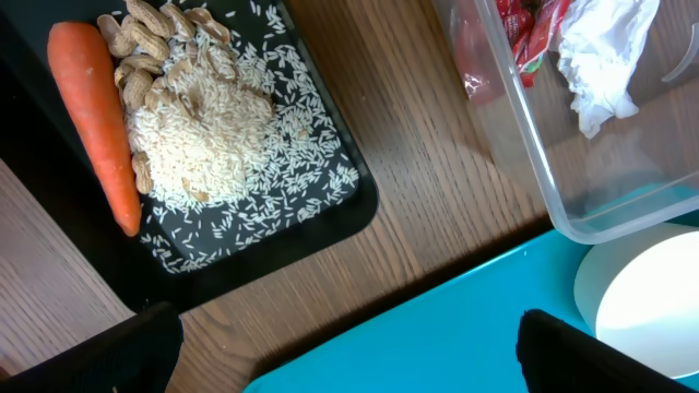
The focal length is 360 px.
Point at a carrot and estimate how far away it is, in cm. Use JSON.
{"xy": [96, 120], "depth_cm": 21.1}
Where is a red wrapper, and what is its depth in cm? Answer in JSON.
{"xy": [522, 33], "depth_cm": 20.8}
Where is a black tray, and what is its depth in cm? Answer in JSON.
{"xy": [339, 202], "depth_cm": 25.9}
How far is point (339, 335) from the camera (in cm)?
28.9
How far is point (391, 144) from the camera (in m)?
0.250
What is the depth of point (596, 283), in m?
0.250
